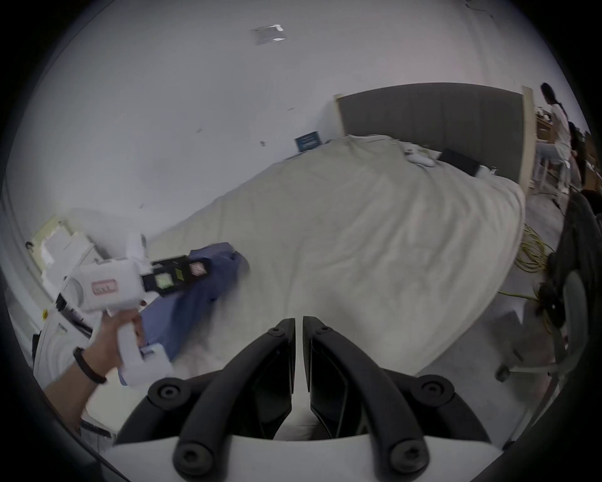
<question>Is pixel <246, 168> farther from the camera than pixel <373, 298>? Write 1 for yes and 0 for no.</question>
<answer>1</answer>
